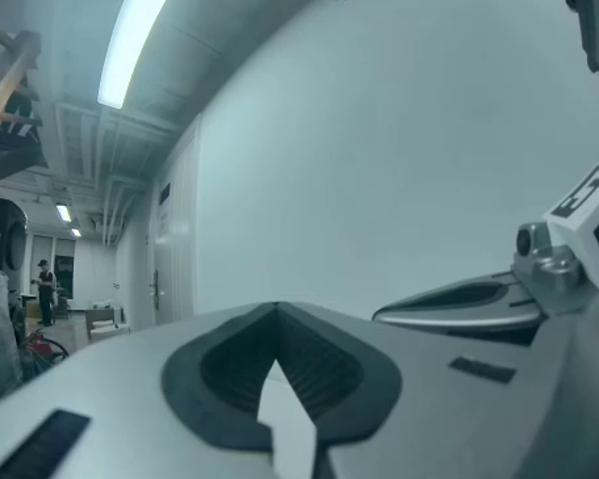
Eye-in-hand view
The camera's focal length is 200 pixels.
Check whether the point at x=158, y=218 lies at a greater depth than the point at x=254, y=185. Reply YES or NO.
YES.
Looking at this photo, is the point at x=113, y=183 or the point at x=310, y=246 farther from where the picture was taken?
point at x=113, y=183
What's the difference between how far the point at x=294, y=58 is and how far the point at x=372, y=130 is from the camera? [millimetres]
116
I want to know how far the point at x=452, y=162 is from the camera. [millimetres]
270
Any idea how far the point at x=158, y=218 is from the point at x=372, y=130? [millimetres]
1416
I'm wondering how far the point at x=113, y=183 is from the point at x=254, y=185. [millimetres]
1943
